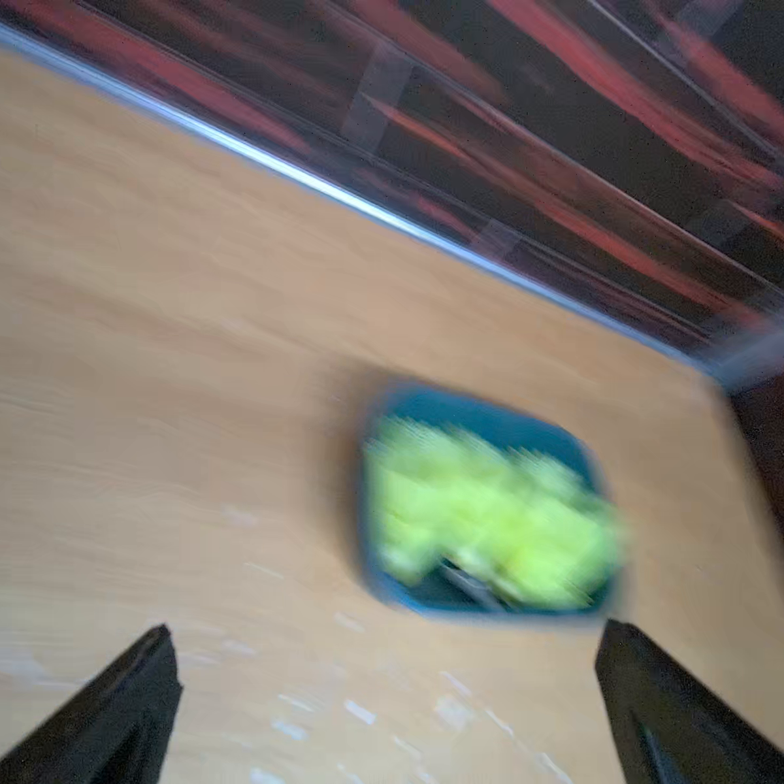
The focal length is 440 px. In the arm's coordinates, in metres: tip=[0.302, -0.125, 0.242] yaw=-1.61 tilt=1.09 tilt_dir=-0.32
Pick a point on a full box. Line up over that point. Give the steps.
Full box: pixel (479, 415)
Where the gripper would land: (203, 671)
Error right in the picture ~ 0.193 m
Error up in the picture ~ 0.187 m
Picture right, in the arm's axes = (cos(yaw), sin(yaw)) = (cos(-1.61), sin(-1.61)) = (-0.039, -0.999)
Picture up, in the arm's axes = (-sin(yaw), cos(yaw)) = (0.999, -0.039)
Move = error right * picture right + error up * picture up = 0.193 * (-0.039, -0.999) + 0.187 * (0.999, -0.039) = (0.179, -0.200) m
Target = tip + move = (0.302, -0.125) + (0.179, -0.200) = (0.481, -0.325) m
Distance to move = sqrt(0.179**2 + (-0.200)**2) = 0.268 m
Lined up already (within 0.02 m)? 0.268 >= 0.02, so no
